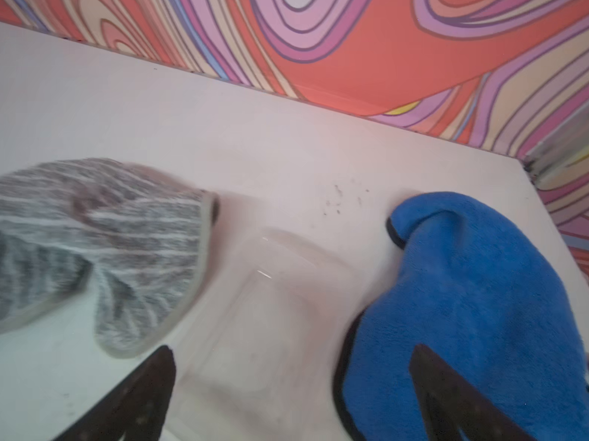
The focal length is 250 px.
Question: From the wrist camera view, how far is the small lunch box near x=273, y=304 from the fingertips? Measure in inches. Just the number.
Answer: 4.8

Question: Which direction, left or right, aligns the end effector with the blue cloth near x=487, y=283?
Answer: right

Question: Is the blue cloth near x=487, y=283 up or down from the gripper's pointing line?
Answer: down

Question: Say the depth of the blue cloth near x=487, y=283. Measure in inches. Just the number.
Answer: 8.4

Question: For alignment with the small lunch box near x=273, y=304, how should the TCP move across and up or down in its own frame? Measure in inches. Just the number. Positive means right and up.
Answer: [-0.6, -2.8]

